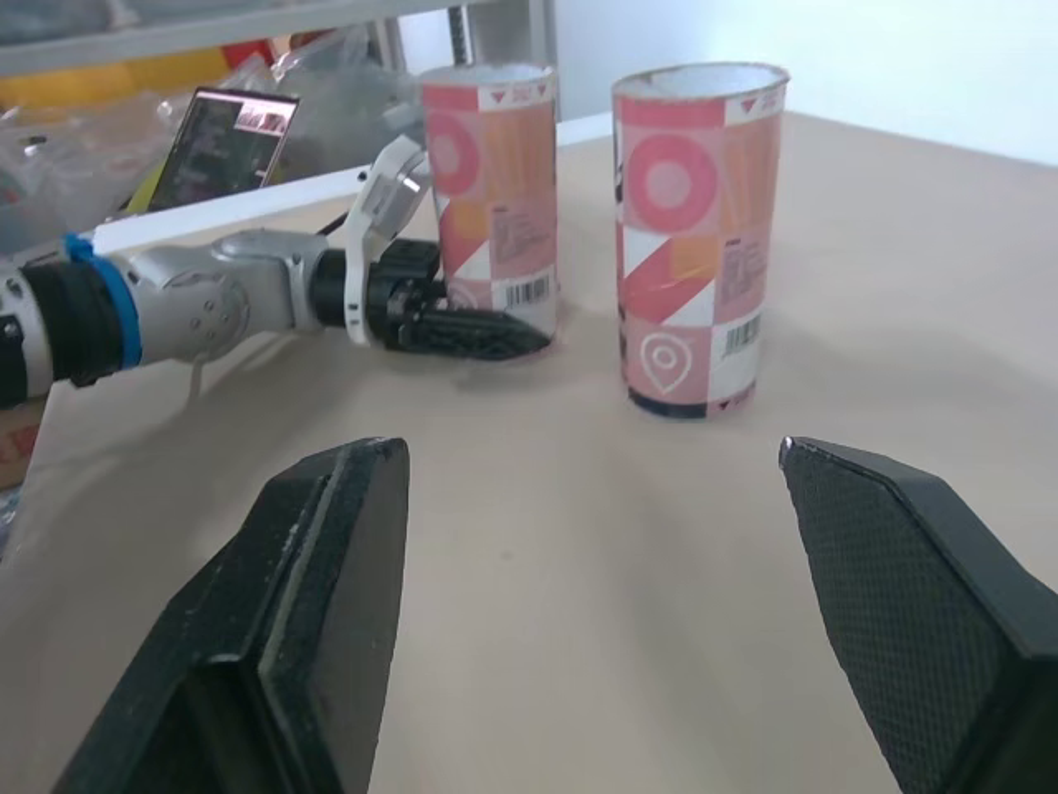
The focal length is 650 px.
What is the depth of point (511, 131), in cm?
29.9
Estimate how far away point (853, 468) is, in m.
0.08
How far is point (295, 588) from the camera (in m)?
0.06
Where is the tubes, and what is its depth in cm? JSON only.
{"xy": [695, 232], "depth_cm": 25.8}
